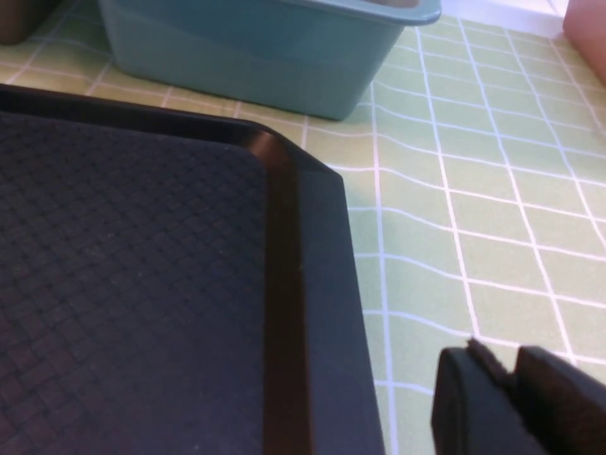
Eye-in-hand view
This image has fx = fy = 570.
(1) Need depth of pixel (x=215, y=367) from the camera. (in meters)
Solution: Estimated at 0.239 meters.
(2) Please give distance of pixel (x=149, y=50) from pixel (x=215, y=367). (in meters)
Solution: approx 0.226 meters
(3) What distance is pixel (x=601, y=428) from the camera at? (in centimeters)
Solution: Depth: 8.1 centimeters.
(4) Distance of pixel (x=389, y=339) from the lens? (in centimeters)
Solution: Roughly 27.1 centimeters.
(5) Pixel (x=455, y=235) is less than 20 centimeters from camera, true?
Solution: No
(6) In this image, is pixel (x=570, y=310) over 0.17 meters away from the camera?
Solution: Yes
